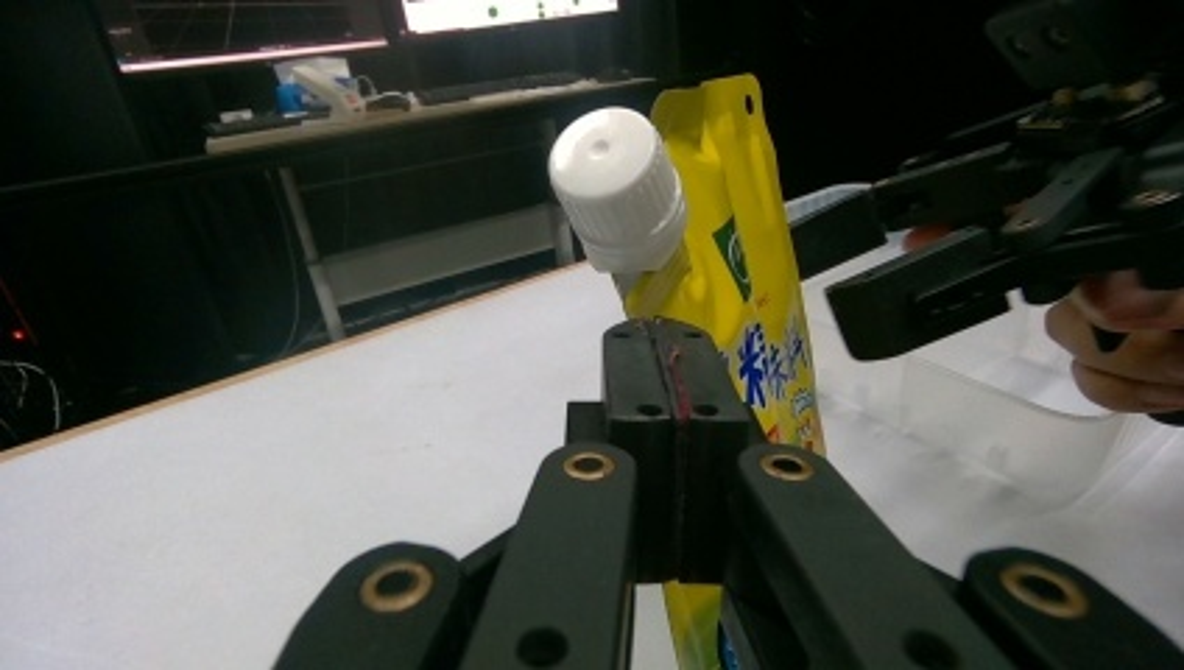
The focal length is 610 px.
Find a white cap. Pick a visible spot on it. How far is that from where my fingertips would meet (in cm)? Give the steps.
Where the fingertips would meet: pixel (644, 375), depth ≈ 11.4 cm
White cap: pixel (615, 177), depth ≈ 11.8 cm
Ahead = object depth − fingertip depth = 11.8 − 11.4 = 0.4 cm
Right of the fingertips ≈ -0.5 cm
Down from the fingertips ≈ -3.8 cm
Straight-line distance = √(ahead² + right² + down²) = √(0.4² + (-0.5)² + (-3.8)²) = 3.9 cm
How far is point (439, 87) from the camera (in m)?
1.57
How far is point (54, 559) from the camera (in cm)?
31.8
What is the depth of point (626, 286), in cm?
14.7
